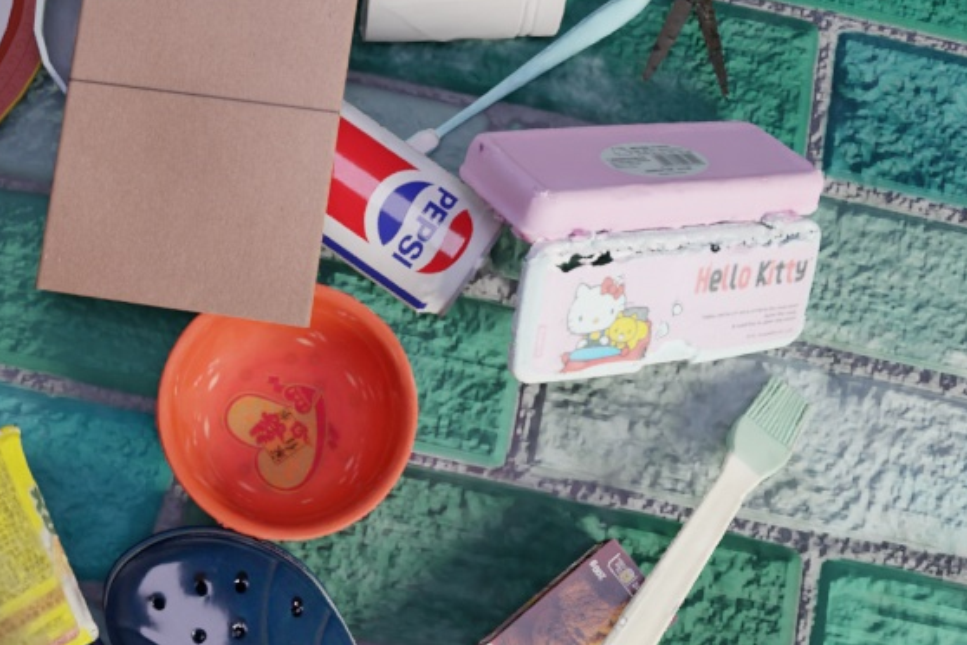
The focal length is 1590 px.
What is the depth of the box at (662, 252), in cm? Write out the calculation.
Endpoints: (460, 177), (822, 177)
Real size ≈ 18.9 cm
Size in the image = 822 - 460 = 362 px
Depth = focal length * real size / size in the image = 1590 * 18.9 / 362 = 83.0 cm
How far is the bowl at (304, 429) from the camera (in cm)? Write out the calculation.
Endpoints: (157, 413), (419, 413)
Real size ≈ 13.3 cm
Size in the image = 419 - 157 = 262 px
Depth = focal length * real size / size in the image = 1590 * 13.3 / 262 = 80.7 cm
